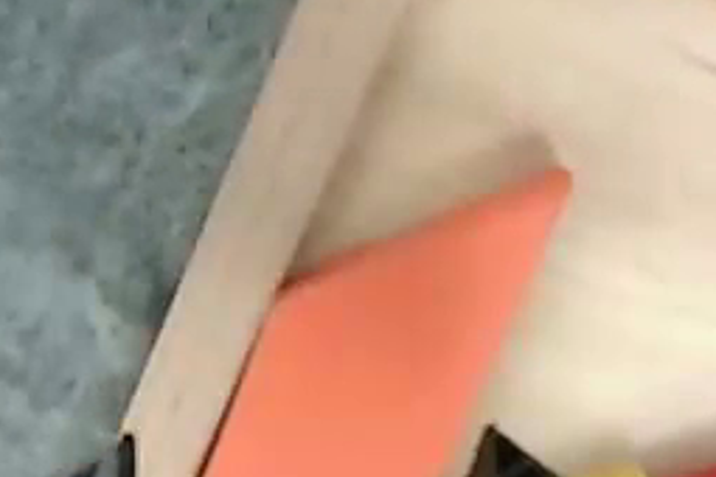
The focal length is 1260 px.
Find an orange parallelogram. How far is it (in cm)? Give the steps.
Position in the image: (360, 399)
Endpoints: (249, 362), (455, 452)
Size in the image = sqrt((455 - 249)**2 + (452 - 362)**2) = 225 px
Actual size ~ 2.6 cm
Depth = focal length * actual size / size in the image = 1260 * 2.6 / 225 = 14.6 cm
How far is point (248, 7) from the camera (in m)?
0.140
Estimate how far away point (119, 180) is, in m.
0.148
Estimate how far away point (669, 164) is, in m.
0.141
